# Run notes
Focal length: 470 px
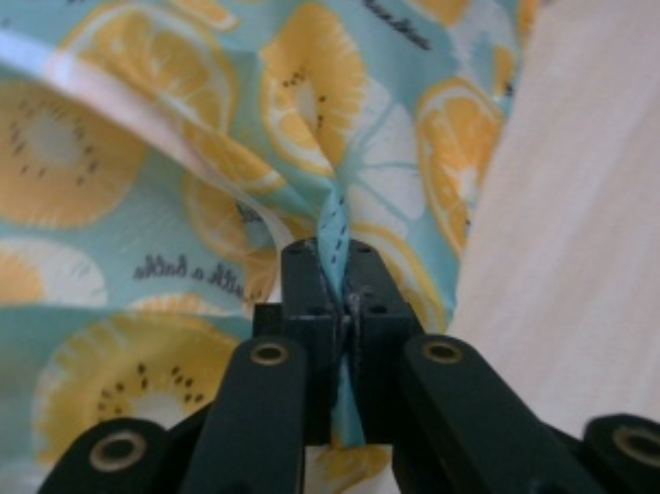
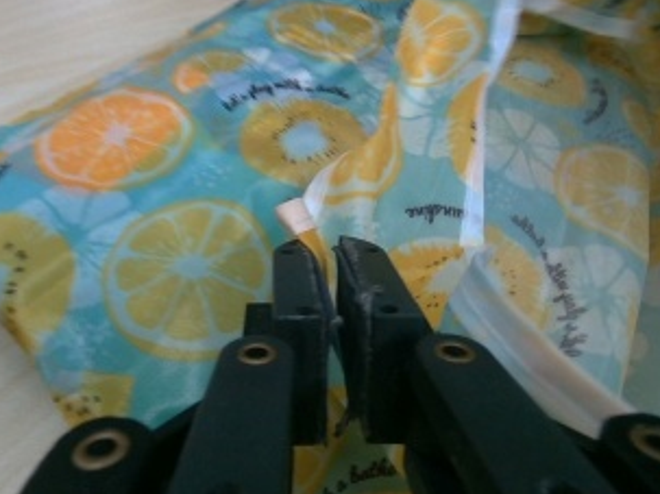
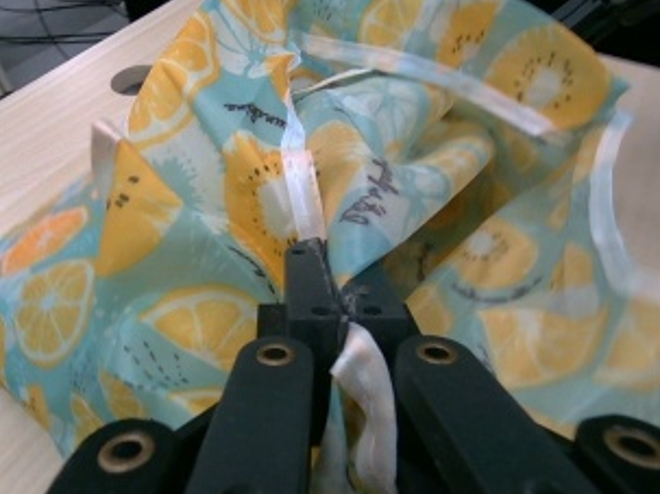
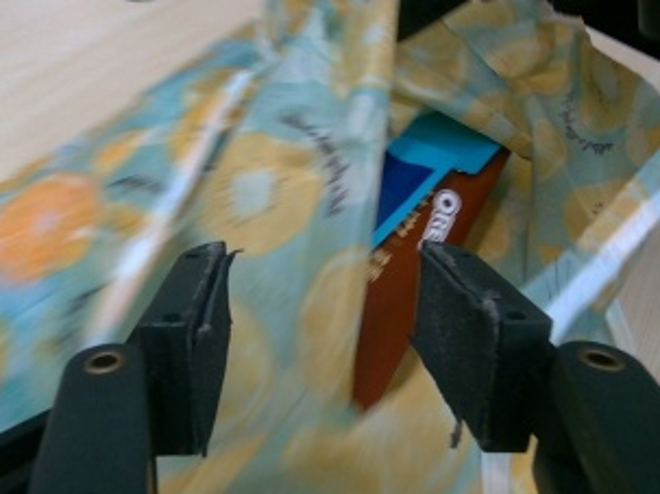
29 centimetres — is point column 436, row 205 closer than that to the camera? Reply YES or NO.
YES.
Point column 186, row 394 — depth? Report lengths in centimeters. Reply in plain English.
From the lens, point column 186, row 394 is about 7.1 centimetres away.
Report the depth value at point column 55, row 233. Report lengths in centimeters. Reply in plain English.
Along the camera's viewing axis, point column 55, row 233 is 19.0 centimetres out.
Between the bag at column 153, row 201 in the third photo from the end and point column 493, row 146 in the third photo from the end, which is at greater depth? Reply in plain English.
Comparing point column 493, row 146 in the third photo from the end and the bag at column 153, row 201 in the third photo from the end, the more distant object is point column 493, row 146 in the third photo from the end.
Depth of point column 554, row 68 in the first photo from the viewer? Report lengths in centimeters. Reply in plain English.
Point column 554, row 68 in the first photo has a depth from the camera of 18.1 centimetres.
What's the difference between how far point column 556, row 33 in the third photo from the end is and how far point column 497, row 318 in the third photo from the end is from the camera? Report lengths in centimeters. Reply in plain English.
The front-to-back separation from point column 497, row 318 in the third photo from the end back to point column 556, row 33 in the third photo from the end is 10.2 centimetres.
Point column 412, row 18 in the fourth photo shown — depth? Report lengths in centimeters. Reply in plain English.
Seen from the camera, point column 412, row 18 in the fourth photo shown lies at a depth of 20.7 centimetres.
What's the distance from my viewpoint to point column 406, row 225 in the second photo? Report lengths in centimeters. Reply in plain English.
The camera sees point column 406, row 225 in the second photo at a depth of 12.4 centimetres.
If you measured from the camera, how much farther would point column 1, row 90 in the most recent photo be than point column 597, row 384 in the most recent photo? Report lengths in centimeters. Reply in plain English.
The offset in depth of point column 1, row 90 in the most recent photo relative to point column 597, row 384 in the most recent photo is 22.4 centimetres.
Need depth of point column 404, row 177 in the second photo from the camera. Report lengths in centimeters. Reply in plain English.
The distance from the camera to point column 404, row 177 in the second photo is 13.5 centimetres.
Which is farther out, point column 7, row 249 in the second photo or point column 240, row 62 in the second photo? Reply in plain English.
Of point column 7, row 249 in the second photo and point column 240, row 62 in the second photo, the more remote from the camera is point column 240, row 62 in the second photo.
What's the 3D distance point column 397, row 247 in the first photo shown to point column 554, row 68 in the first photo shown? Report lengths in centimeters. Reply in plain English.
Measured in 3D, the distance from point column 397, row 247 in the first photo shown to point column 554, row 68 in the first photo shown is 11.3 centimetres.
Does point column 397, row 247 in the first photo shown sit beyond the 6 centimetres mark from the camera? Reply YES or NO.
YES.
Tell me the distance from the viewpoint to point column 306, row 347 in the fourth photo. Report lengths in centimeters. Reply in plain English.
The distance between the lens and point column 306, row 347 in the fourth photo is 16.3 centimetres.
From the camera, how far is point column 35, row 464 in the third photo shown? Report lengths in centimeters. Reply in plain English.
From where the picture was taken, point column 35, row 464 in the third photo shown is about 21.5 centimetres away.
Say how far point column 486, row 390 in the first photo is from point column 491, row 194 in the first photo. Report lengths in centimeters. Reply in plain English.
Measured in 3D, the distance from point column 486, row 390 in the first photo to point column 491, row 194 in the first photo is 9.3 centimetres.
